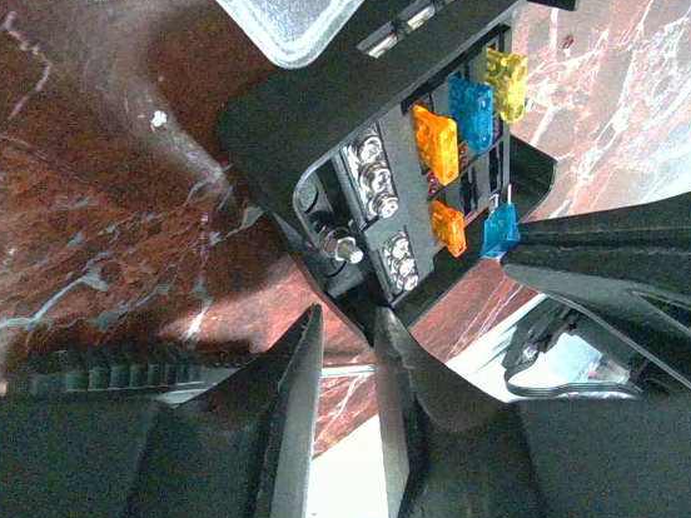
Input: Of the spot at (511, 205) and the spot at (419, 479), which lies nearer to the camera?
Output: The spot at (419, 479)
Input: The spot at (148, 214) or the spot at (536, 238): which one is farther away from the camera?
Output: The spot at (536, 238)
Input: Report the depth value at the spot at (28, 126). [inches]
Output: 3.4 inches
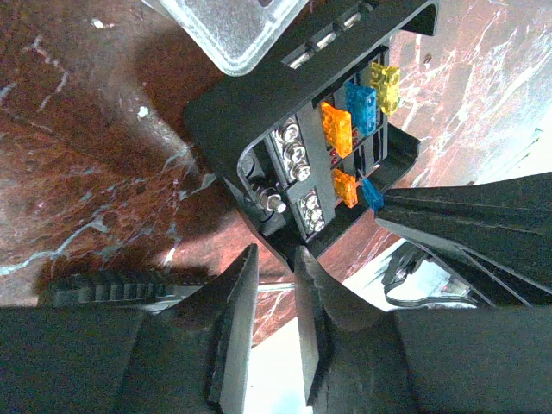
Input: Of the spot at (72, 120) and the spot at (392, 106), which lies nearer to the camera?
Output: The spot at (72, 120)
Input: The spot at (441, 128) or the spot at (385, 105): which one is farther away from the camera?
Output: The spot at (441, 128)
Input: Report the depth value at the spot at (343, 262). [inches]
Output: 10.9 inches
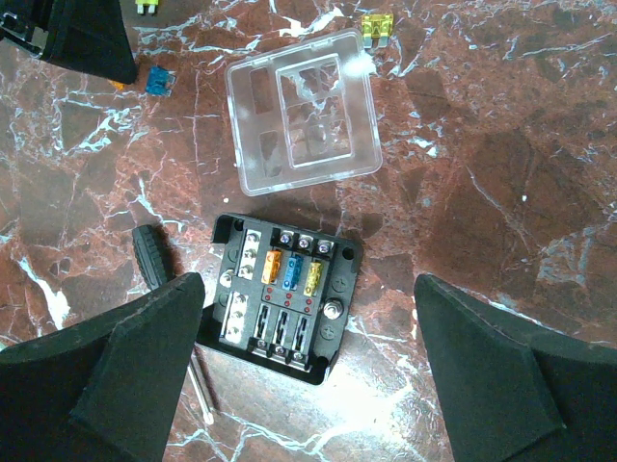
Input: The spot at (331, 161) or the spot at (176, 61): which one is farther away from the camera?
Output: The spot at (176, 61)
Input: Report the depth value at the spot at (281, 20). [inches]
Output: 9.7 inches
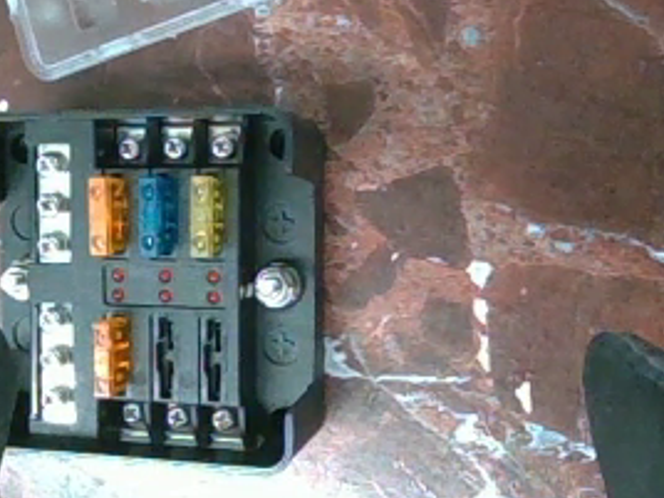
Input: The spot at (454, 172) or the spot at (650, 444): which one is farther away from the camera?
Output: The spot at (454, 172)
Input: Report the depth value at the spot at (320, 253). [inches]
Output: 9.7 inches
